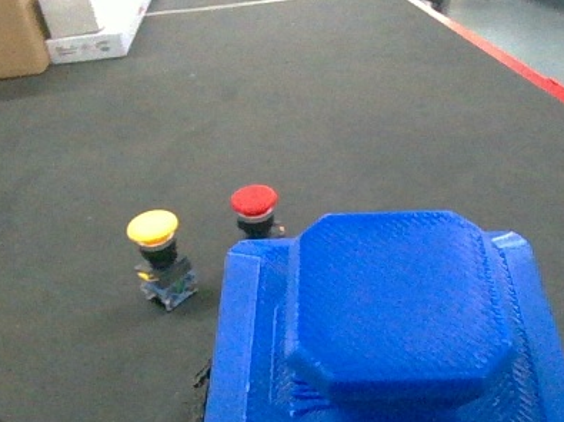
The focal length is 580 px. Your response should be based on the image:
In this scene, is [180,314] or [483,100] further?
[483,100]

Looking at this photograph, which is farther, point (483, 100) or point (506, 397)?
point (483, 100)

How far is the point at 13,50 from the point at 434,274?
1148 millimetres

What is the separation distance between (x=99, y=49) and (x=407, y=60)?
579 mm

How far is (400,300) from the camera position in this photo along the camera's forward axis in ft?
0.210

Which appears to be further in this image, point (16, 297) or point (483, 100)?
point (483, 100)

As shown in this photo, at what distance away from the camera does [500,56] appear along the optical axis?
953 mm

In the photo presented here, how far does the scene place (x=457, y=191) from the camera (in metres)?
0.613

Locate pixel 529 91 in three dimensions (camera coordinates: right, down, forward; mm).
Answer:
(360, -175, 825)

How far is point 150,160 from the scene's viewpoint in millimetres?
754

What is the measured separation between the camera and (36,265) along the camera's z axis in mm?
573

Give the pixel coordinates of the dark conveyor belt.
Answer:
(27, 352)

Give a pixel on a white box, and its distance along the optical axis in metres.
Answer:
[100, 9], 1.166 metres

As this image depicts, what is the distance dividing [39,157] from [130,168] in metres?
0.147

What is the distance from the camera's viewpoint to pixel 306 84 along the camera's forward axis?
3.057ft

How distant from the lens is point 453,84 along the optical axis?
0.873 meters

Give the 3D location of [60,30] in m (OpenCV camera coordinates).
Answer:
(-0.407, -0.334, 1.114)

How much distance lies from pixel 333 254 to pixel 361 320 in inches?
0.40

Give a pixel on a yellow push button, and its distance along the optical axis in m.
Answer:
[154, 231], 0.459 m

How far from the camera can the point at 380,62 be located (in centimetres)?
98.2
